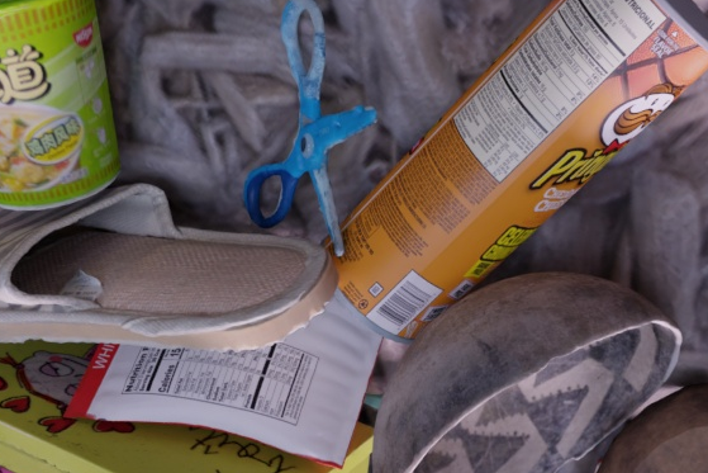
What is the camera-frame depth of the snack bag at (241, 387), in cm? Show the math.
Edges: (101, 344), (365, 393)
True size across the line of sight ≈ 14.2 cm
Size in pixels = √((365 − 101)² + (393 − 344)²) = 269 px
Focal length ≈ 1160 px
Depth = focal length × true size / size in pixels = 1160 × 14.2 / 269 = 61.2 cm
